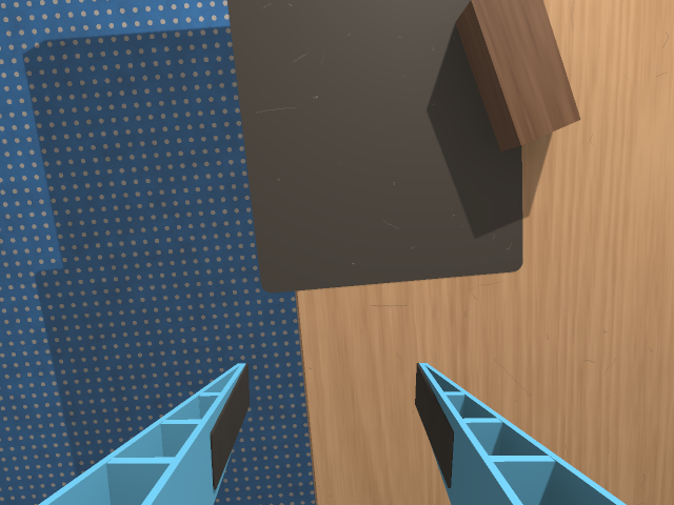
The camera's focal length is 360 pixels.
As the crow flies, the block at 517,68 to the spot at 630,102 is 105 mm.
The block at 517,68 appears at a camera distance of 230 mm.
Of the spot at 414,184 and the spot at 216,245, the one farther from the camera is the spot at 216,245.
From the lens, the spot at 630,102 is about 262 mm away.
